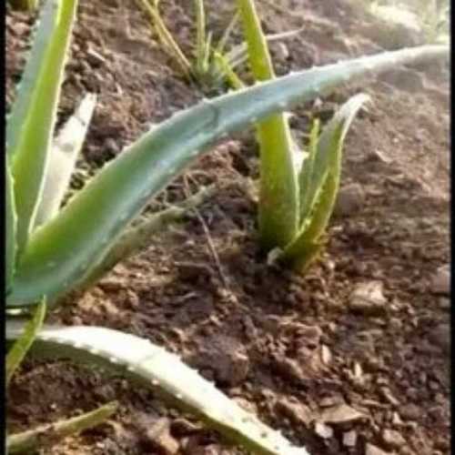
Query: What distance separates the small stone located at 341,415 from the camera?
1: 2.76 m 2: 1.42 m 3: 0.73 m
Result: 2: 1.42 m
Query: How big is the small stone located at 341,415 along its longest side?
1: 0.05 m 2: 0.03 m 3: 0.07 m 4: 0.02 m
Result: 2: 0.03 m
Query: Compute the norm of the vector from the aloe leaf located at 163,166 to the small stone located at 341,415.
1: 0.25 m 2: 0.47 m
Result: 1: 0.25 m
